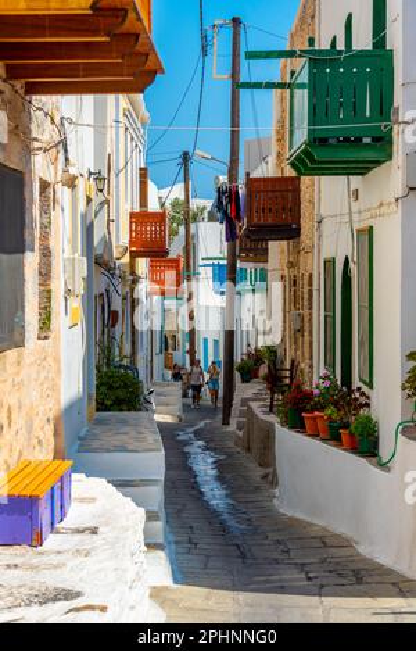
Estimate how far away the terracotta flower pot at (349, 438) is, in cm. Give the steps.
Endpoints: (348, 429), (348, 450)
Physical size ≈ 24.4 cm
Size in the image = 450 - 429 = 21 px
Focal length ≈ 1090 px
Distance = focal length · physical size / size in the image = 1090 · 24.4 / 21 = 1266.5 cm
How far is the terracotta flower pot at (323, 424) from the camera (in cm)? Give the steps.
Endpoints: (321, 412), (325, 440)
Physical size ≈ 35.3 cm
Size in the image = √((325 - 321)² + (440 - 412)²) = 28 px
Distance = focal length · physical size / size in the image = 1090 · 35.3 / 28 = 1374.2 cm
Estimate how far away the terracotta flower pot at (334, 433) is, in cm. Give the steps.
Endpoints: (334, 421), (334, 441)
Physical size ≈ 24.1 cm
Size in the image = 441 - 421 = 20 px
Distance = focal length · physical size / size in the image = 1090 · 24.1 / 20 = 1313.5 cm
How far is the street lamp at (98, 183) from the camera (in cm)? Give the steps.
Endpoints: (89, 170), (104, 193)
Physical size ≈ 42.1 cm
Size in the image = √((104 - 89)² + (193 - 170)²) = 27 px
Distance = focal length · physical size / size in the image = 1090 · 42.1 / 27 = 1699.6 cm
